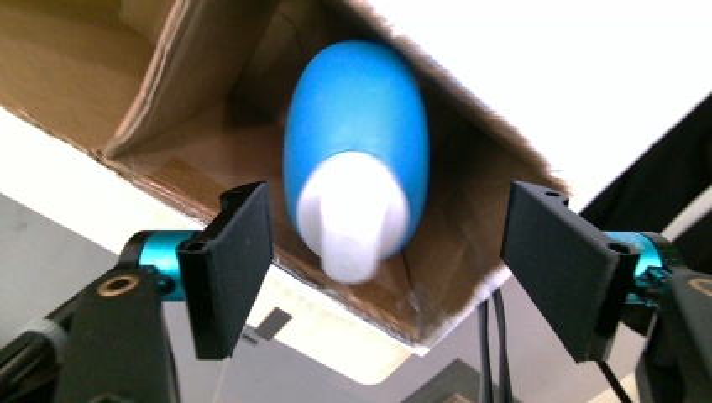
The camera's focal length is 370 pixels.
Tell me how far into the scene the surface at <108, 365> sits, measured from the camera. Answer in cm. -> 5.0 cm
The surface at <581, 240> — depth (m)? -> 0.077 m
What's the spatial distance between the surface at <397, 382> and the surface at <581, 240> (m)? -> 1.334 m
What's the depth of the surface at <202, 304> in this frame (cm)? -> 7.2 cm
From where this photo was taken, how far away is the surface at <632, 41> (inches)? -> 10.4 in
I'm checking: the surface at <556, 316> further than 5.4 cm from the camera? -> yes
